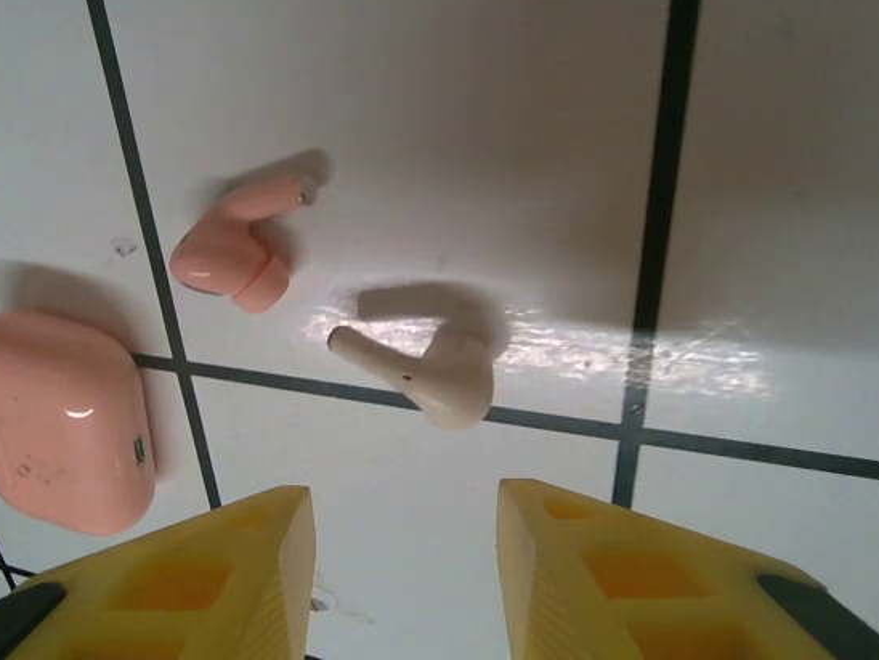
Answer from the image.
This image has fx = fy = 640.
<question>Looking at this photo directly, which side of the picture is the pink earbud at pixel x=220, y=259 on, left or right?
(A) right (B) left</question>
<answer>B</answer>
<question>If the pink earbud at pixel x=220, y=259 were slid sideways to the farther side edge of the photo, which edge would it reach, right or left?
(A) right (B) left</question>
<answer>A</answer>
